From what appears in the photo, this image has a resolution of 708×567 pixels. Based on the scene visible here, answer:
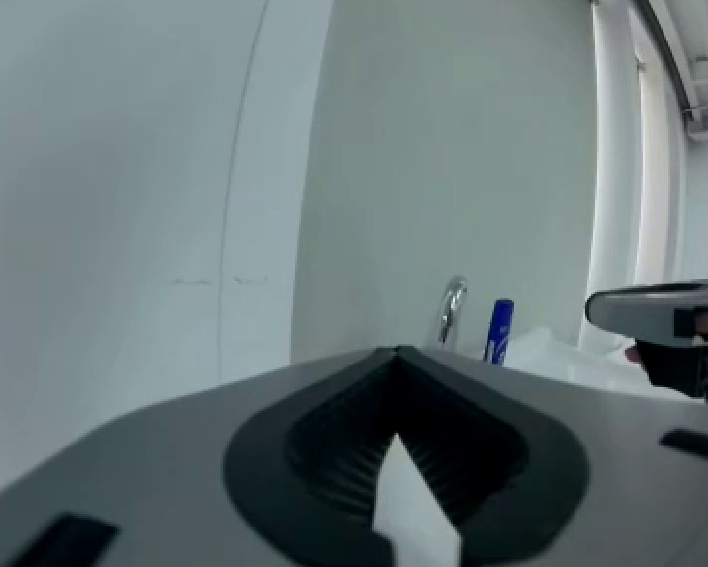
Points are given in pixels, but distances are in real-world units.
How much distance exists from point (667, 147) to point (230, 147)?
3048 millimetres

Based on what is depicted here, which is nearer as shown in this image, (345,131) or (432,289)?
(345,131)

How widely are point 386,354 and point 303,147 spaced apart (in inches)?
13.51

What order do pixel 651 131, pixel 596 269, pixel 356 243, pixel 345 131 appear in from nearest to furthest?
pixel 345 131 < pixel 356 243 < pixel 596 269 < pixel 651 131

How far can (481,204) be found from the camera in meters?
0.732

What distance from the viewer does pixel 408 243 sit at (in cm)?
65.2

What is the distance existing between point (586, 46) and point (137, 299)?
188.8 cm

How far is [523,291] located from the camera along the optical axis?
36.10 inches

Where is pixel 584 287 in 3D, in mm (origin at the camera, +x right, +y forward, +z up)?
(1077, 1195, -72)

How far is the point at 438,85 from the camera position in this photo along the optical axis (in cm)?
58.3

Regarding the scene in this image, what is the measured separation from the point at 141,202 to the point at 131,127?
90mm

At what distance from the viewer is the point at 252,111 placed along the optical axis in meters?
0.333

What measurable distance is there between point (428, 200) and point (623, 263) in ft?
4.030

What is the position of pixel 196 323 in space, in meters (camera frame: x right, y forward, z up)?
(-0.200, 0.376, -0.056)

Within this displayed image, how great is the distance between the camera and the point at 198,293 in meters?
0.368

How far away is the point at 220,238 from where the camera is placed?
36.2 centimetres

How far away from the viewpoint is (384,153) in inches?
22.43

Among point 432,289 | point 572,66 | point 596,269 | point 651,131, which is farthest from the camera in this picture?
point 651,131

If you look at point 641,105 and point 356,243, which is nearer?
point 356,243

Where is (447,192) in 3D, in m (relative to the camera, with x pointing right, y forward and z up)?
(0.227, 0.671, 0.215)

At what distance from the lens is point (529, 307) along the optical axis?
955 mm

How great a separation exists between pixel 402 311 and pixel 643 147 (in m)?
2.330
